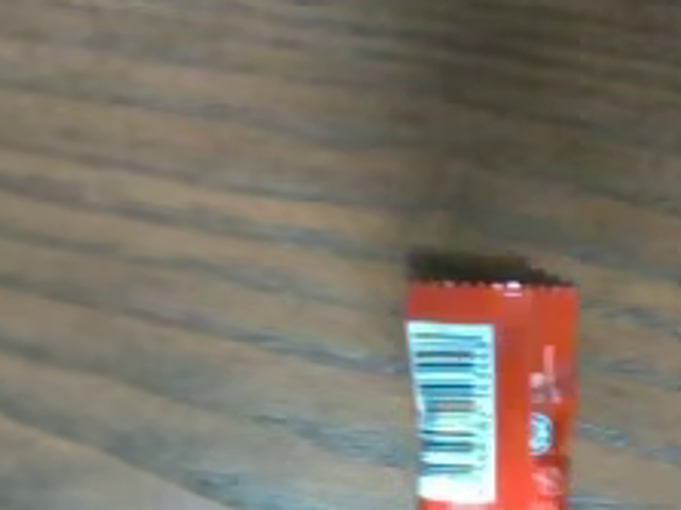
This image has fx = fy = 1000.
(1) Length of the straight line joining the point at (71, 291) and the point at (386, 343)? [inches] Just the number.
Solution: 2.5
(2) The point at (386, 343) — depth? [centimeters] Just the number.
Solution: 19.2
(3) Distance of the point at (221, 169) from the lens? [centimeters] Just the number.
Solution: 19.9
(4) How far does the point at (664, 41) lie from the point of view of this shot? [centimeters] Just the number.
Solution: 18.9
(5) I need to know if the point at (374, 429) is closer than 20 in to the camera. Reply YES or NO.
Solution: YES
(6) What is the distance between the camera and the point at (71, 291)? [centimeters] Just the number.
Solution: 20.2
